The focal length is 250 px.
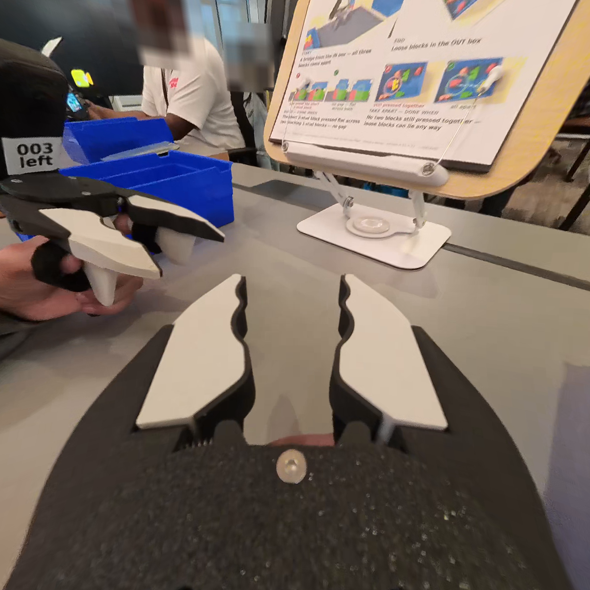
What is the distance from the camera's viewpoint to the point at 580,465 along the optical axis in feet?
0.530

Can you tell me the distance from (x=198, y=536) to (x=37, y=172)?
289 millimetres

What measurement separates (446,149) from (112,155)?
0.868 m

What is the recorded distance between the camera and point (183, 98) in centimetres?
102.3

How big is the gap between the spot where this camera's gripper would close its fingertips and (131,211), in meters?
0.171

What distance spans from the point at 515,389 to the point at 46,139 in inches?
16.63

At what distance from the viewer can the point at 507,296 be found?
291mm

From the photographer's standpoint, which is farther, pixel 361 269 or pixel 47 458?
pixel 361 269

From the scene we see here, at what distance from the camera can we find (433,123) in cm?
24.7

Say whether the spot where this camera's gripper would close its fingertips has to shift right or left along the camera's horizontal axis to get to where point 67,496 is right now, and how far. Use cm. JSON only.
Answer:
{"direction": "left", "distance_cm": 4.4}

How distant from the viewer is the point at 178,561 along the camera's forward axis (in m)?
0.038

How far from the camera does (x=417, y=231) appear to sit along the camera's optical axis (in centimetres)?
41.2

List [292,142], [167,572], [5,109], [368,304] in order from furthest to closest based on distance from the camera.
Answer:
[292,142], [5,109], [368,304], [167,572]

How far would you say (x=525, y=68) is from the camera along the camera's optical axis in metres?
0.208

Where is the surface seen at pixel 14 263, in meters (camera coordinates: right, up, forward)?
(-0.224, 0.025, 0.197)

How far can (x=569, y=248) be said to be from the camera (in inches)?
14.47

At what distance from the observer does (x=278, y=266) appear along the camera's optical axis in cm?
35.4

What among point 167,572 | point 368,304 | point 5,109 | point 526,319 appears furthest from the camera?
point 526,319

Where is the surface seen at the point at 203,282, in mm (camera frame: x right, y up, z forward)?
(-122, 16, 330)

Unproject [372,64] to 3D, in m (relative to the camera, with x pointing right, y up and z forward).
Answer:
(0.088, 0.261, 0.281)

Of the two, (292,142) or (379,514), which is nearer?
(379,514)

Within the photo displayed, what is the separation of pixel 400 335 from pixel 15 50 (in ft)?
0.914

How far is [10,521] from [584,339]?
1.540 ft

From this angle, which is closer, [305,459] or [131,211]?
[305,459]

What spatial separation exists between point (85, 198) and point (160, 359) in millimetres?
196

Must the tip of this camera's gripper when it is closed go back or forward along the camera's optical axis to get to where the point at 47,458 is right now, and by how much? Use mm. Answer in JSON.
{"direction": "forward", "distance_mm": 31}

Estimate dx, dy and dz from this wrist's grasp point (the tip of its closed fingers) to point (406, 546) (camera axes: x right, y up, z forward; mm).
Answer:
(18, -50, -104)
